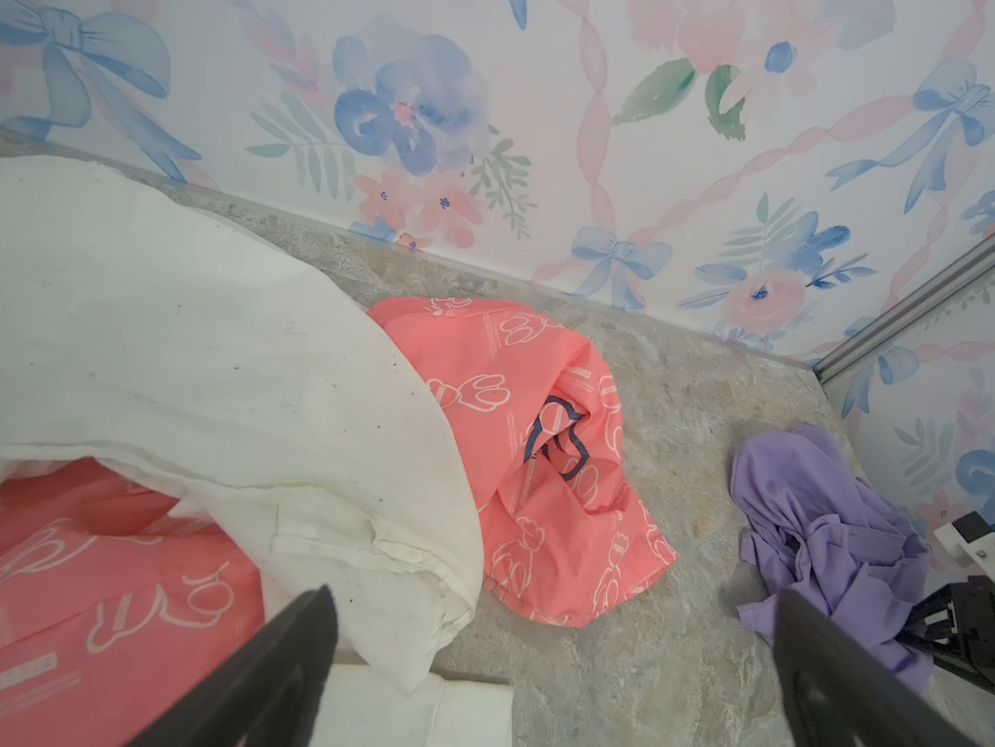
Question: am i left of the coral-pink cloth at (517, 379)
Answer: no

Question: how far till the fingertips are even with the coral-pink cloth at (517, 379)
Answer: About 24.7 centimetres, forward only.

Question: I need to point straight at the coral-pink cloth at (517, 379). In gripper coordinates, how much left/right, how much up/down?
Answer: You'd move 2.2 centimetres left and 8.8 centimetres down.

